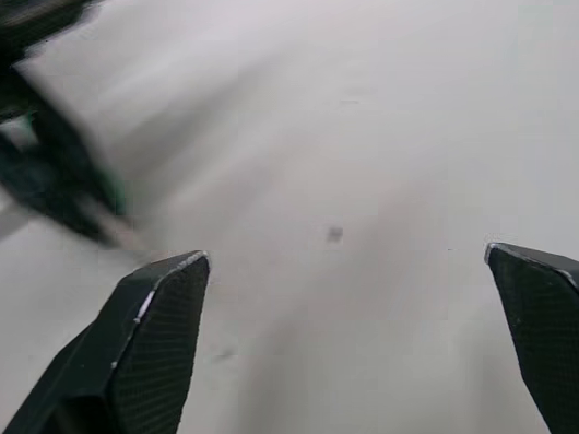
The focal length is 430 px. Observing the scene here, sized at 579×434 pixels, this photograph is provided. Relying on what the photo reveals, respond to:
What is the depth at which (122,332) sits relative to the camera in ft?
0.208

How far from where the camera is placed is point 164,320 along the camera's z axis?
0.245 ft

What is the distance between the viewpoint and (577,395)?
0.067m

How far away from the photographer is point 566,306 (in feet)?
0.226

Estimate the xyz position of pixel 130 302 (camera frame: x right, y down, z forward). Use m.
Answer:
(-0.025, 0.014, 0.068)

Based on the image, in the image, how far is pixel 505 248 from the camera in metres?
0.095

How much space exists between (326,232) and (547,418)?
10.8 cm

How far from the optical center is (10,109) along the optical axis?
150mm

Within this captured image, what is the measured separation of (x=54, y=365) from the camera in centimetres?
6.0

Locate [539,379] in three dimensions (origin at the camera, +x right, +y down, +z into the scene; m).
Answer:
(0.048, 0.032, 0.079)

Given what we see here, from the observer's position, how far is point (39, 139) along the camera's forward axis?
15.7 cm

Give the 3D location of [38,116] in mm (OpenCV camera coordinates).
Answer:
(-89, -36, 155)

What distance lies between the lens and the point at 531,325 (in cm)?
8.2
